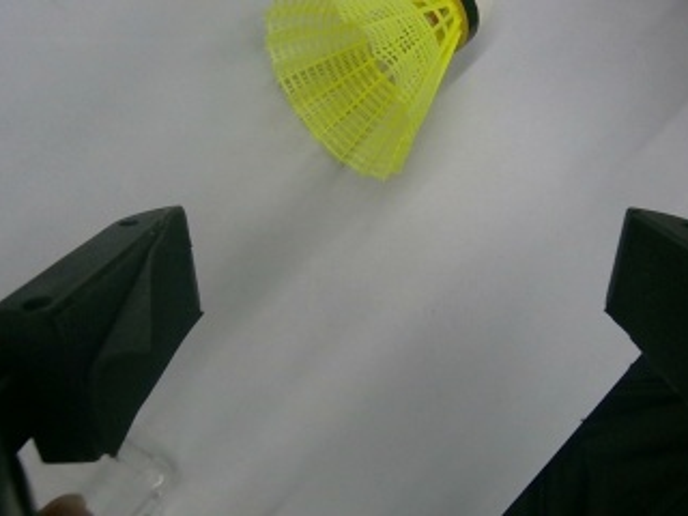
1. Compute the depth of the spot at (310, 342) in camera coordinates. Roughly is fine.
192 mm.
2. Estimate the distance that separates the spot at (310, 342) and the spot at (306, 78). Roughly is fine.
104 mm.
3. Which one's nearer, the spot at (190, 181) or the spot at (686, 375)?
The spot at (686, 375).
4. What is the depth value of the spot at (306, 78)? Roughly is fine.
176 mm.
